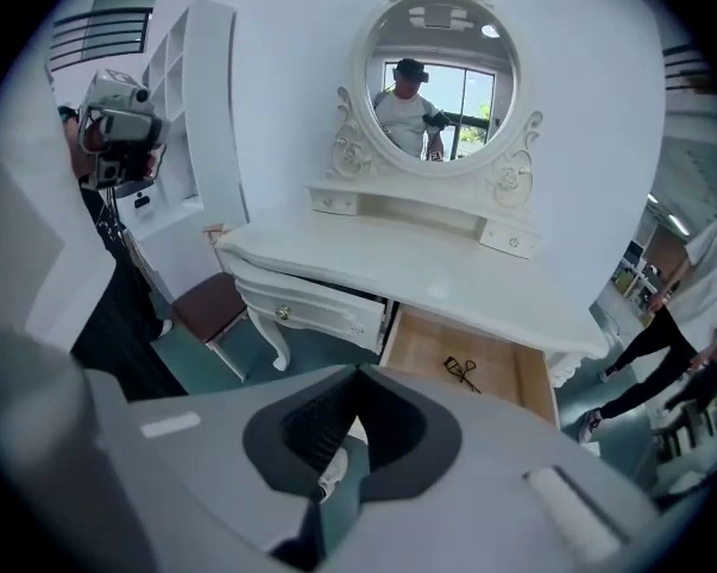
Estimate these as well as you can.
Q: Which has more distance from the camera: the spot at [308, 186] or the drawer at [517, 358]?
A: Probably the spot at [308, 186].
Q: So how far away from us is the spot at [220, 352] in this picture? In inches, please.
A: 25.8 in from the camera.
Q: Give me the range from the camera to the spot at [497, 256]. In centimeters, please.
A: I'd estimate 41.0 cm.
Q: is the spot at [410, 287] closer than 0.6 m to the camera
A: Yes.
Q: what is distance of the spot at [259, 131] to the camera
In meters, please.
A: Around 0.627 m.
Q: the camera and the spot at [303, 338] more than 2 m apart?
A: No.
